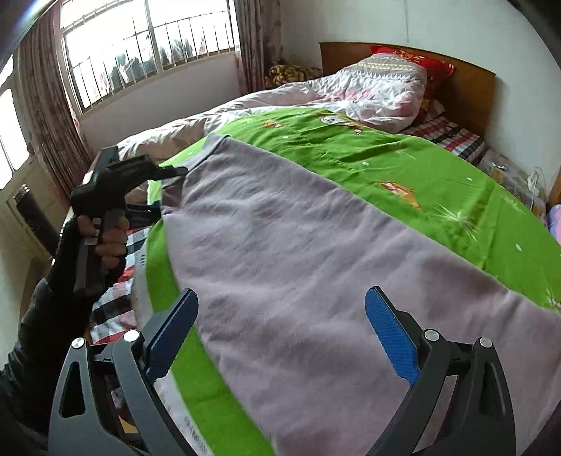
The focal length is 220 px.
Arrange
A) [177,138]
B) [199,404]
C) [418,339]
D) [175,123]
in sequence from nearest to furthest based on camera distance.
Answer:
[418,339] → [199,404] → [177,138] → [175,123]

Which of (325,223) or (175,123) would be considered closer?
(325,223)

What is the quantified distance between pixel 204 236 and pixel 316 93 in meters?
1.309

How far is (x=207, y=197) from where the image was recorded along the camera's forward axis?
27.7 cm

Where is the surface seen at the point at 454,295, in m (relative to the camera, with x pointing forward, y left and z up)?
(0.131, -0.145, -0.053)

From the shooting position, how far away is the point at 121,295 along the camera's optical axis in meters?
0.389

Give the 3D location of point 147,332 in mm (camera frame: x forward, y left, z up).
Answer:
(68, 54, -40)

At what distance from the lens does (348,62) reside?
133.1cm

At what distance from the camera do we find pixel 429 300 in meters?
0.135

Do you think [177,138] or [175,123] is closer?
[177,138]

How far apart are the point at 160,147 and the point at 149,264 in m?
0.562

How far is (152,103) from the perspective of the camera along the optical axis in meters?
1.402

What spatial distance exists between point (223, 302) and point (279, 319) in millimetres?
52

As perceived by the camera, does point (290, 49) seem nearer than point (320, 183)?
No

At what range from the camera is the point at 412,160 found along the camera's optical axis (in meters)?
0.311

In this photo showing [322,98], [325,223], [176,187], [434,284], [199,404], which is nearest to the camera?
[199,404]

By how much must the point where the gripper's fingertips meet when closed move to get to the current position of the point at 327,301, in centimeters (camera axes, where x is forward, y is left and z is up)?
(2.8, -3.5, -1.6)

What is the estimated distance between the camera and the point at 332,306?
0.153m

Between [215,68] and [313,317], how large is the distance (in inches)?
87.82

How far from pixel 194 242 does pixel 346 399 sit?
0.209 m

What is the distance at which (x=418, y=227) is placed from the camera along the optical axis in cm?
20.9

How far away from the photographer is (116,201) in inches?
8.60

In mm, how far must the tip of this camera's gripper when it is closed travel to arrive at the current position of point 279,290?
44

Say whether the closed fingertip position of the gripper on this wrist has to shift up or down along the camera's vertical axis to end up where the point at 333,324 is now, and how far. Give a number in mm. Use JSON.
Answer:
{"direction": "down", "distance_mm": 30}

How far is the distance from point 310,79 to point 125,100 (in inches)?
65.57

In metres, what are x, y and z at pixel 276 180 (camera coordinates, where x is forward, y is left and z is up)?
(0.262, 0.005, 0.065)

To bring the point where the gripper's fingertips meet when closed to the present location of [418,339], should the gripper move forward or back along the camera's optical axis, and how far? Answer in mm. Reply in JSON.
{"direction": "back", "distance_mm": 66}
